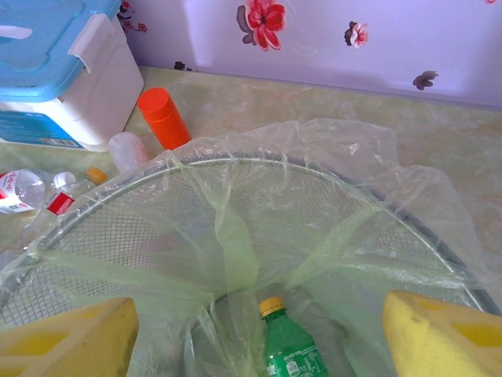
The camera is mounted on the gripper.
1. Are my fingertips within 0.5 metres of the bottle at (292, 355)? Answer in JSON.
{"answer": true}
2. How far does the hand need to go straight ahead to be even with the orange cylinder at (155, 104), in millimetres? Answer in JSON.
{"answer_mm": 398}
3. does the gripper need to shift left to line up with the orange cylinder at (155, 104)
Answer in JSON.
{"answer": true}
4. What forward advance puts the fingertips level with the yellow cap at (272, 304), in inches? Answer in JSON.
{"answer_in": 8.3}
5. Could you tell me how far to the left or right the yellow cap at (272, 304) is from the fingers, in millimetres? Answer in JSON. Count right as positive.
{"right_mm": 22}
